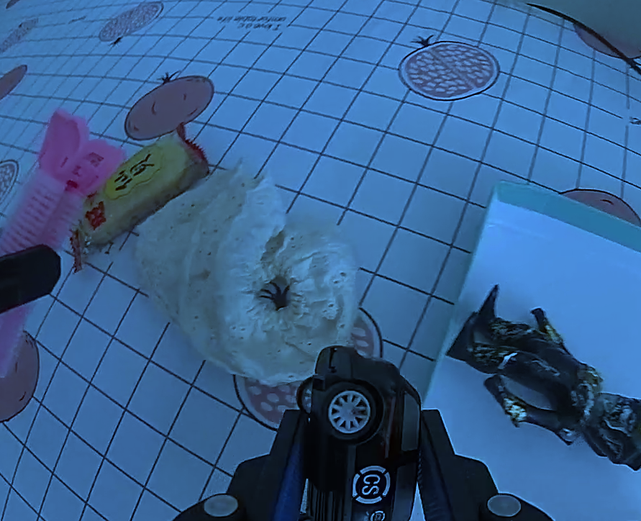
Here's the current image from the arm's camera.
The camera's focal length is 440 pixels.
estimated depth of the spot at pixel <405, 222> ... 21.5 centimeters
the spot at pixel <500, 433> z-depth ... 16.8 centimeters
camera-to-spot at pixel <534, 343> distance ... 17.2 centimeters
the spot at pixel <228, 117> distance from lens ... 26.5 centimeters
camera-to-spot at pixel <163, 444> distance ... 19.2 centimeters
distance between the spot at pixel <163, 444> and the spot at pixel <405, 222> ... 16.3 centimeters
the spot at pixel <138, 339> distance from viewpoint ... 21.5 centimeters
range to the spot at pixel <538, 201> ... 20.4 centimeters
